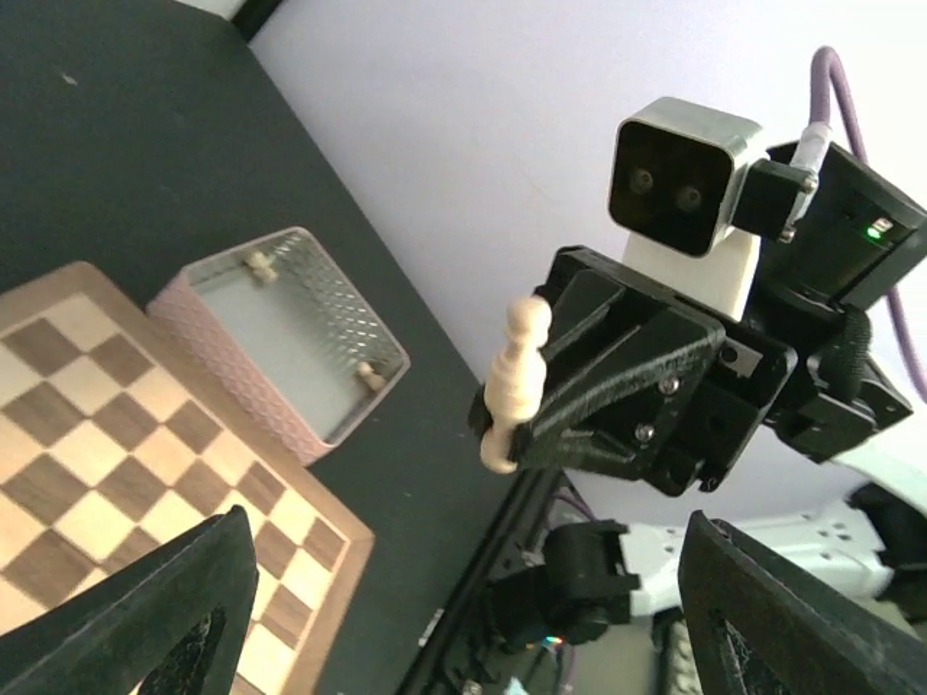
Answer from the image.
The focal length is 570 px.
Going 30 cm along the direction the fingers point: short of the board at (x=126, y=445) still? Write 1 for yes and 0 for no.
0
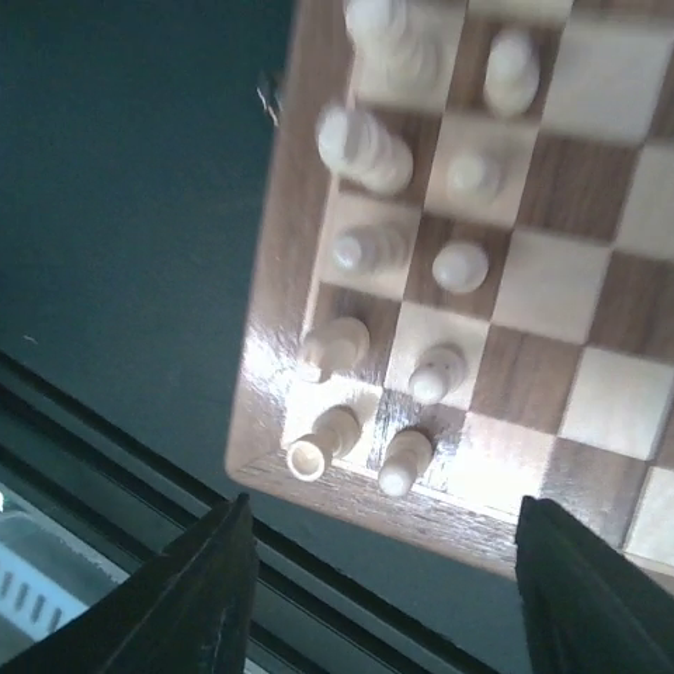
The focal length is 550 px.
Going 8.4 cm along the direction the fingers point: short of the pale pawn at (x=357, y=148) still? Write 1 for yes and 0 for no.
0
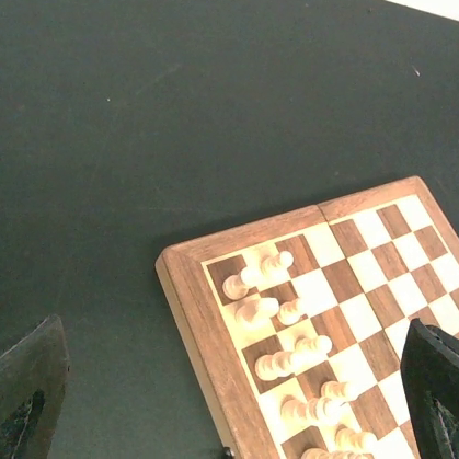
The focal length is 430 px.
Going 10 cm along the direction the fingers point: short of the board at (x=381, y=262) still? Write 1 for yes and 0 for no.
1
